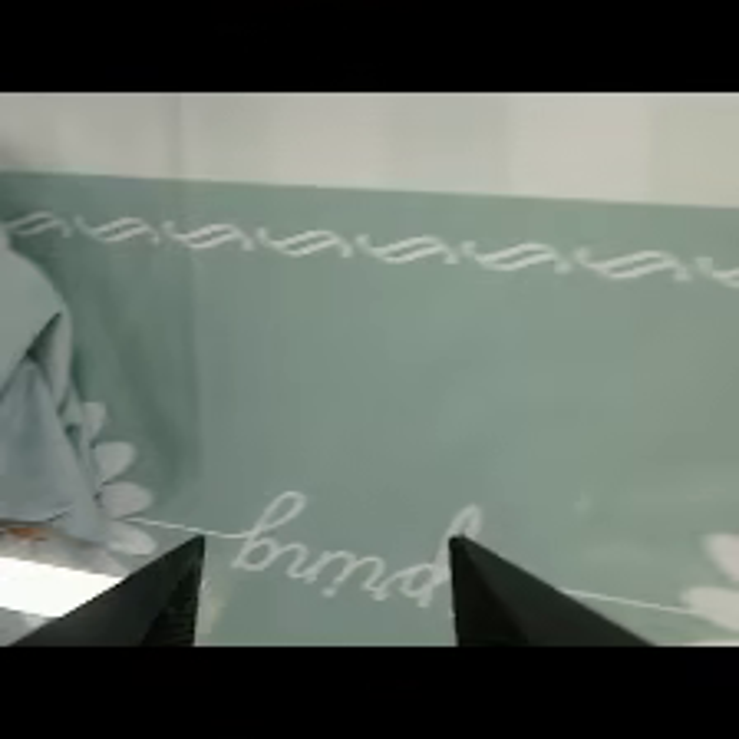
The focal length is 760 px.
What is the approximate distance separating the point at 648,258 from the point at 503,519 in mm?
100

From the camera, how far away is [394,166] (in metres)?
0.251

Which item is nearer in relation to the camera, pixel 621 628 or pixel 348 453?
pixel 621 628

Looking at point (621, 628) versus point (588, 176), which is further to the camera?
point (588, 176)

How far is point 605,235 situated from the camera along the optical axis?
240 mm

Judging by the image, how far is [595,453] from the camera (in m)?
0.256

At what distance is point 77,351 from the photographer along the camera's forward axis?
11.79 inches

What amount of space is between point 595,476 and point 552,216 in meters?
0.088

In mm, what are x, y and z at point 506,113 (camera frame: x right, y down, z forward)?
(59, -94, 239)

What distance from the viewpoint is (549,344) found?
0.252 meters

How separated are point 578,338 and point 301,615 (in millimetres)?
151

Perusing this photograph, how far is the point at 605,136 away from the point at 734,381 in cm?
8.7

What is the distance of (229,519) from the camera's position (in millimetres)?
302

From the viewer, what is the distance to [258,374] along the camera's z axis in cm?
28.2

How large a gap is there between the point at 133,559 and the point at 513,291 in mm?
190

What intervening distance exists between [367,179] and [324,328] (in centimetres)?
5.3

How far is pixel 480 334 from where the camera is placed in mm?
257

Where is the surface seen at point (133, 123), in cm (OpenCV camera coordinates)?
(-6.6, -10.2, 26.8)

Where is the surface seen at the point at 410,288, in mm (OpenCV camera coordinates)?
(31, -42, 259)

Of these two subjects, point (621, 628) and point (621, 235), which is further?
point (621, 235)

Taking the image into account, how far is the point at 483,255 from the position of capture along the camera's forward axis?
25.1 cm
